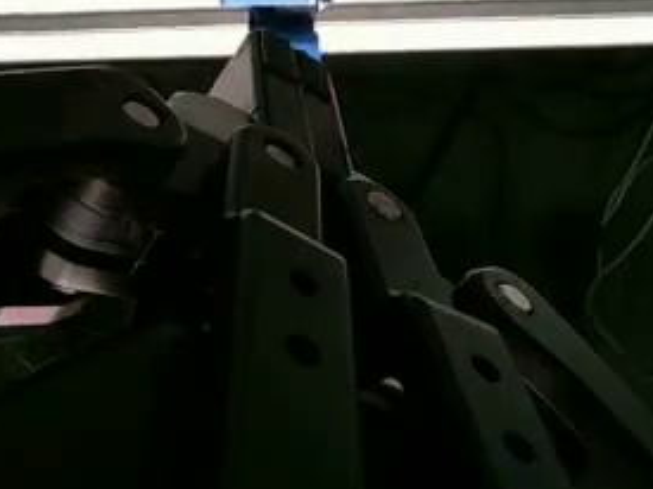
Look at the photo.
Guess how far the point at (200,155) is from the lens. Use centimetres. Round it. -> I'd estimate 12 centimetres.
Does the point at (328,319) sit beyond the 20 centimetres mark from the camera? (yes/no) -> No.
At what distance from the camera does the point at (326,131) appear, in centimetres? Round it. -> Its depth is about 15 centimetres.
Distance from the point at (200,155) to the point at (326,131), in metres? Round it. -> Looks like 0.03 metres.
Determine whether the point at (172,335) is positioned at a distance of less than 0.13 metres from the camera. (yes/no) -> Yes.
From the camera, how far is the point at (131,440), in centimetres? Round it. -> Looks like 8 centimetres.
